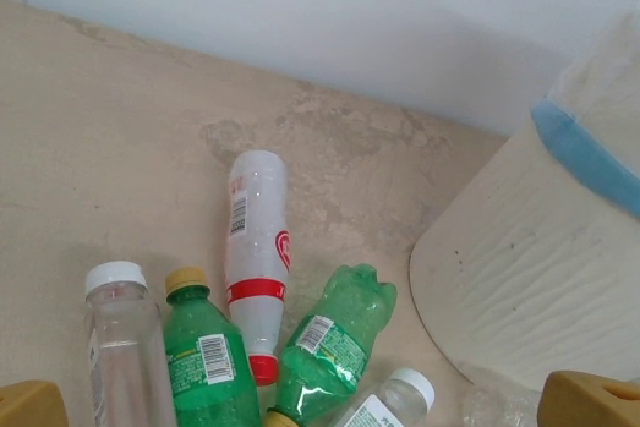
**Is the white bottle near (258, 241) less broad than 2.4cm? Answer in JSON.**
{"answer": false}

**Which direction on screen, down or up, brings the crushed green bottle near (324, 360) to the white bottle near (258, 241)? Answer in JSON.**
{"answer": "up"}

